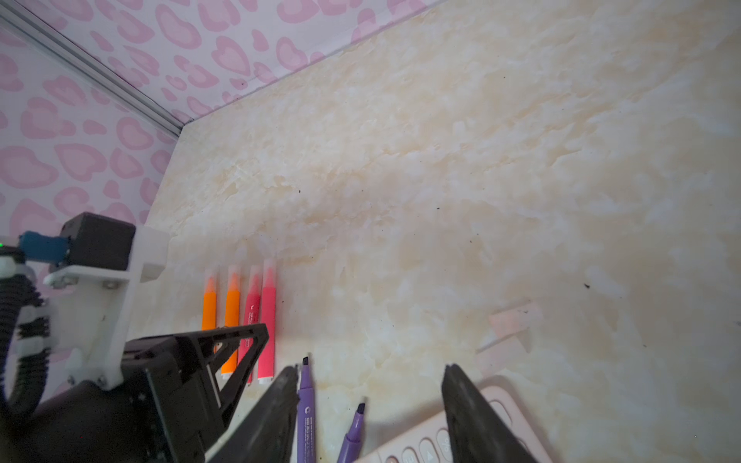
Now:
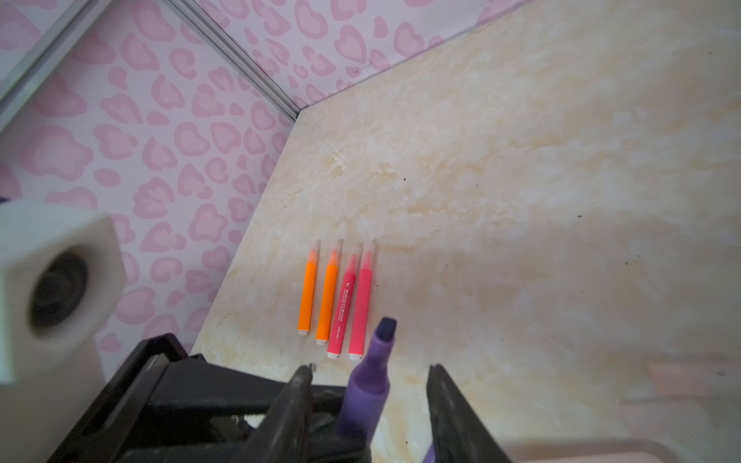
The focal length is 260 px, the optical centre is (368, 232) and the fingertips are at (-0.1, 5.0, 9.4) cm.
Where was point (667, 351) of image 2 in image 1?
[499, 303]
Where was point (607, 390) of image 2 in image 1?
[467, 345]
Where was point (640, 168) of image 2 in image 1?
[473, 165]
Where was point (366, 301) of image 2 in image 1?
[273, 320]
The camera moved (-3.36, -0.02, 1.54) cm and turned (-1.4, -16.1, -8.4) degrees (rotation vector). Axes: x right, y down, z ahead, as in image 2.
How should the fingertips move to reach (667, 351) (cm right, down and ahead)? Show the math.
Match in image 1: (499, 303)
Lens distortion: small
Corrected for the turn = (499, 303) rotated by (1.4, 16.1, 8.4) degrees = (592, 338)
Disparity in x = 592 − 667 = -75 px
Pixels from centre = 592 − 368 = 224 px
Depth = (focal length × move right − pixels from centre × move ahead) / disparity = (260 × (-3.36) − 224 × 1.54) / (-75) = (-873.6 − 344.96) / (-75) = -1218.56 / (-75) = 16.2 cm
Right of the camera ≈ 18.7 cm
Down from the camera ≈ 7.0 cm
From the fingertips = (right, down, depth) − fingertips = (18.7, 7.0, 16.2) − (-0.1, 5.0, 9.4) = (18.8, 2.0, 6.8) cm
Between the fingers? no
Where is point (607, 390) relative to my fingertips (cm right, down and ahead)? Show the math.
Match in image 1: (467, 345)
Lens distortion: small
Corrected for the turn = (467, 345) rotated by (1.4, 16.1, 8.4) degrees = (540, 375)
Disparity in x = 540 − 607 = -67 px
Pixels from centre = 540 − 368 = 172 px
Depth = (focal length × move right − pixels from centre × move ahead) / disparity = (260 × (-3.36) − 172 × 1.54) / (-67) = (-873.6 − 264.88) / (-67) = -1138.48 / (-67) = 17.0 cm
Right of the camera ≈ 15.7 cm
Down from the camera ≈ 9.7 cm
From the fingertips = (right, down, depth) − fingertips = (15.7, 9.7, 17.0) − (-0.1, 5.0, 9.4) = (15.8, 4.7, 7.6) cm
Between the fingers? no
